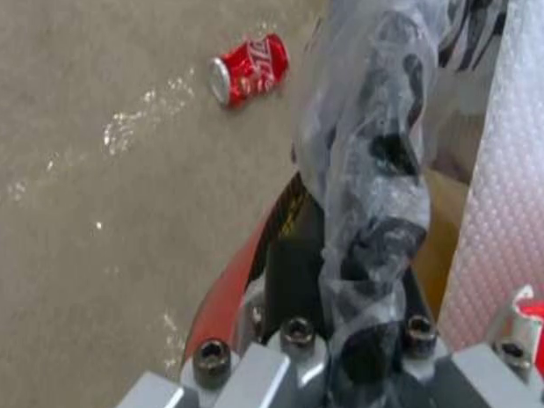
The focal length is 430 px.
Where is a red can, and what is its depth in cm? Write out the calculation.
Pixel: (249, 69)
Edge pixels: (212, 90), (286, 50)
Size in the image = sqrt((286 - 212)^2 + (90 - 50)^2) = 84 px
Physical size ≈ 12.6 cm
Distance from the camera = focal length * physical size / size in the image = 430 * 12.6 / 84 = 64.5 cm
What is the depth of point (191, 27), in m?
0.68
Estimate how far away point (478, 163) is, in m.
0.12
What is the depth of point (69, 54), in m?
0.58
